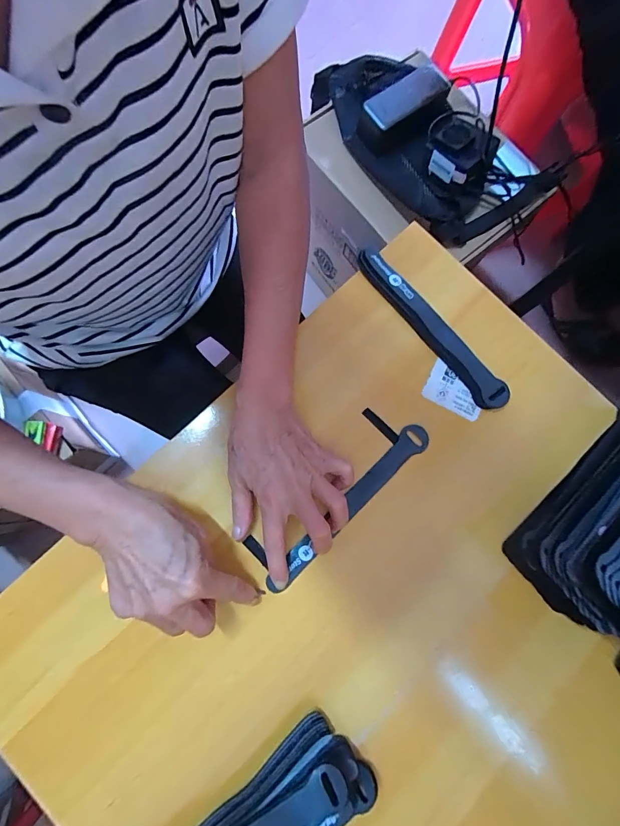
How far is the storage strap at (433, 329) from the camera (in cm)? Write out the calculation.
Edges: (358, 254), (504, 406)
Physical size ≈ 20.6 cm
Size in pixels = √((504 - 358)² + (406 - 254)²) = 211 px
Focal length ≈ 380 px
Depth = focal length · physical size / size in pixels = 380 · 20.6 / 211 = 37.1 cm
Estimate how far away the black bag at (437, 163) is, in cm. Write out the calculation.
Edges: (328, 67), (519, 219)
Physical size ≈ 36.0 cm
Size in pixels = √((519 - 328)² + (219 - 67)²) = 244 px
Depth = focal length · physical size / size in pixels = 380 · 36.0 / 244 = 56.1 cm
